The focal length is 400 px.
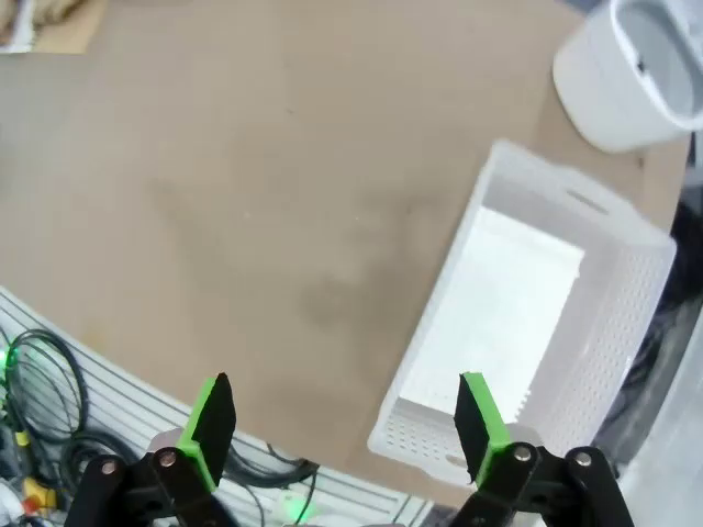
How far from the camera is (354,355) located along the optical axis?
15.79 inches

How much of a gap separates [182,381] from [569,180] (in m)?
0.447

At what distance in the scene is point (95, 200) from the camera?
15.86 inches

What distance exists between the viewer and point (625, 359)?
31.4cm

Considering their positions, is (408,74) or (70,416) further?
(70,416)

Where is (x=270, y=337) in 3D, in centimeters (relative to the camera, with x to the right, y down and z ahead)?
(-8.5, 6.6, 40.5)

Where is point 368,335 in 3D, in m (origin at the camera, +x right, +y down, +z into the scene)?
(0.016, 0.062, 0.398)

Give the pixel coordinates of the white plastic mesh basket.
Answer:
(632, 302)

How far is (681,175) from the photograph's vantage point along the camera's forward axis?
352 millimetres

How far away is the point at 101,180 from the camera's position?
400 mm

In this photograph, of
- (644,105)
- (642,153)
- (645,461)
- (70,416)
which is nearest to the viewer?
(644,105)

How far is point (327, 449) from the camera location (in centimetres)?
41.5

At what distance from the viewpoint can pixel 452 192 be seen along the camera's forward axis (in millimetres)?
376

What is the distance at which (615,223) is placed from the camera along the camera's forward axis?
1.046 ft

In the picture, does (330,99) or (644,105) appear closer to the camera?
(644,105)

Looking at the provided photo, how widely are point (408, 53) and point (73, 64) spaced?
43.5cm

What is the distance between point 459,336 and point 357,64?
11.63 inches

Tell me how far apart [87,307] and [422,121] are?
445mm
